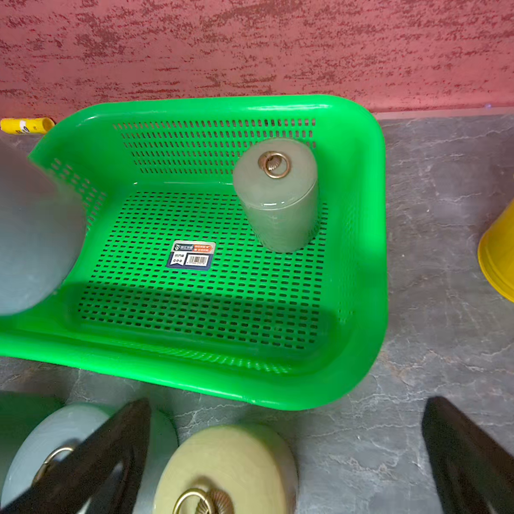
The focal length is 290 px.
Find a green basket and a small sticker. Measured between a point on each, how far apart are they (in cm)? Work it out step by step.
Green basket: pixel (265, 330), depth ≈ 29.0 cm
Small sticker: pixel (190, 254), depth ≈ 34.1 cm
Difference in the image plane ≈ 11.6 cm
Depth difference = 34.1 - 29.0 = 5.1 cm
Distance = √(difference in the image plane² + depth difference²) = √(11.6² + 5.1²) = 12.7 cm
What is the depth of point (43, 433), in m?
0.193
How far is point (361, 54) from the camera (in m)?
0.371
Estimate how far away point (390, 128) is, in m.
0.389
